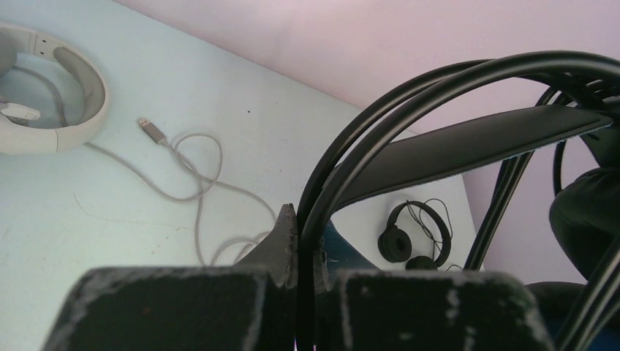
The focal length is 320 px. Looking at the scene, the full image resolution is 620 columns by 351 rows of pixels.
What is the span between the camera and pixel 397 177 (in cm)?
10.4

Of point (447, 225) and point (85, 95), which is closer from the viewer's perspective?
point (85, 95)

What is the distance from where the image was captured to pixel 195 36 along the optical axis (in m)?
0.630

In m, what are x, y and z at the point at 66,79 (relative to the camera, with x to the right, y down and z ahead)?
(-0.369, -0.145, 0.466)

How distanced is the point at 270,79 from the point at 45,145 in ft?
1.397

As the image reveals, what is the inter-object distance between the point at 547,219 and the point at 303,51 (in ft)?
2.262

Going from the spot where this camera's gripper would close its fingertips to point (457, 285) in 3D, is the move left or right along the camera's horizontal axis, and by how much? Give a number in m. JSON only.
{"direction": "right", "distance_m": 0.018}

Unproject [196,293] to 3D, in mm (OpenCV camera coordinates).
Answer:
(-12, 12, 33)

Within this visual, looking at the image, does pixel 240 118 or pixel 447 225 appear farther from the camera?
pixel 447 225

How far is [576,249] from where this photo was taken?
143 millimetres

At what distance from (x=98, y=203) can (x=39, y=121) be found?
141mm

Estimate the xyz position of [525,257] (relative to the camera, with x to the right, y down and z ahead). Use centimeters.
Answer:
(51.8, 19.6, 75.7)

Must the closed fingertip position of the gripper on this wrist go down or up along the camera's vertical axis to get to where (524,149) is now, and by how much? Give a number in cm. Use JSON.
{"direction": "up", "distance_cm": 2.7}

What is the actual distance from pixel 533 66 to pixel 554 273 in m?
0.810

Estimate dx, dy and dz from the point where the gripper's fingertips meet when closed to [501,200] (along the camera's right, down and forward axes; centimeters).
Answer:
(9.3, -0.6, 0.0)

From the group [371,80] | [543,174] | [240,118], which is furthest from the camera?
[543,174]

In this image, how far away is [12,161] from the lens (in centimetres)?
39.3

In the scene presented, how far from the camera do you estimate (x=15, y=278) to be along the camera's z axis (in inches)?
13.80

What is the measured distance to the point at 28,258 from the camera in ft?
1.190

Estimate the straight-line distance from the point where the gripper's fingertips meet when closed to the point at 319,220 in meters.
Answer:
0.053

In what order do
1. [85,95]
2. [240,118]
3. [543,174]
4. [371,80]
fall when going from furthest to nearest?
[543,174] → [371,80] → [240,118] → [85,95]

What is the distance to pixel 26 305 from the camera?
0.346m

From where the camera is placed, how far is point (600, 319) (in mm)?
104

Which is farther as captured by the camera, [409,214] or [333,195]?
[409,214]

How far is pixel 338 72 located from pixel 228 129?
0.954 ft

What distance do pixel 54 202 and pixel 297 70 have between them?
0.507m

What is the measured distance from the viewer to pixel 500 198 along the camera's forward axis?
150 mm
